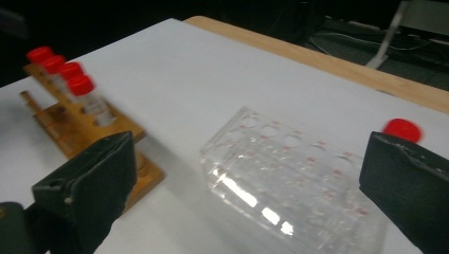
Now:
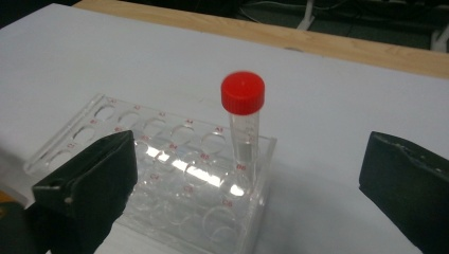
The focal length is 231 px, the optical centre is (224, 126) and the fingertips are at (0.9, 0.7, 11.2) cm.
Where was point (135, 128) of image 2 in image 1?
[275, 139]
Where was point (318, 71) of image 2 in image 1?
[414, 119]
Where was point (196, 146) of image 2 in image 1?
[328, 163]
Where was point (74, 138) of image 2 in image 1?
[229, 136]
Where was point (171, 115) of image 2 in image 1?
[305, 135]
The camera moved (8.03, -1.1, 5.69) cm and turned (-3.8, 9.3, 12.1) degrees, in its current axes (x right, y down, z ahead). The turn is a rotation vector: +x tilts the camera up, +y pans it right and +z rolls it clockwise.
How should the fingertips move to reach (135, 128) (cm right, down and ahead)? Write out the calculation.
Same point in image 1: (275, 139)
Lens distortion: small
Without the rotation = (275, 139) rotated by (3.8, -9.3, -12.1) degrees = (237, 117)
Parallax in x = 237 − 135 = 102 px
Pixels from centre = 237 − 224 = 13 px
Depth = (focal length × move right − pixels from centre × move ahead) / parallax = (231 × 8.03 − 13 × 5.69) / 102 = (1854.93 − 73.97) / 102 = 1780.96 / 102 = 17.5 cm
Right of the camera = (x − centre x) × depth / focal length = (135 − 224) × 17.5 / 231 = -6.7 cm
Down from the camera = (y − centre y) × depth / focal length = (128 − 126) × 17.5 / 231 = 0.2 cm
Offset = (right, down, depth) − fingertips = (-6.7, 0.2, 17.5) − (0.9, 0.7, 11.2) = (-7.6, -0.5, 6.3) cm
Would the fingertips close on that exact spot? no
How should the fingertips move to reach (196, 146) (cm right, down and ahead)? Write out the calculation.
Same point in image 1: (328, 163)
Lens distortion: small
Without the rotation = (328, 163) rotated by (3.8, -9.3, -12.1) degrees = (289, 128)
Parallax in x = 289 − 196 = 93 px
Pixels from centre = 289 − 224 = 65 px
Depth = (focal length × move right − pixels from centre × move ahead) / parallax = (231 × 8.03 − 65 × 5.69) / 93 = (1854.93 − 369.85) / 93 = 1485.08 / 93 = 16.0 cm
Right of the camera = (x − centre x) × depth / focal length = (196 − 224) × 16.0 / 231 = -1.9 cm
Down from the camera = (y − centre y) × depth / focal length = (146 − 126) × 16.0 / 231 = 1.4 cm
Offset = (right, down, depth) − fingertips = (-1.9, 1.4, 16.0) − (0.9, 0.7, 11.2) = (-2.8, 0.7, 4.8) cm
Would the fingertips close on that exact spot? no
